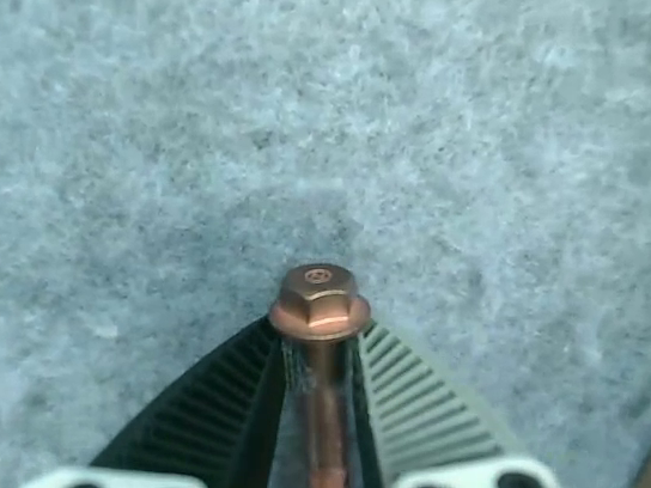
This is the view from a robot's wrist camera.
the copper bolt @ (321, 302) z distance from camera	103 mm
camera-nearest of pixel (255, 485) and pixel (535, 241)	pixel (255, 485)
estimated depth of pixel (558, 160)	109 mm
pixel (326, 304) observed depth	103 mm
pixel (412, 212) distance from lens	112 mm
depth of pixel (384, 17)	100 mm
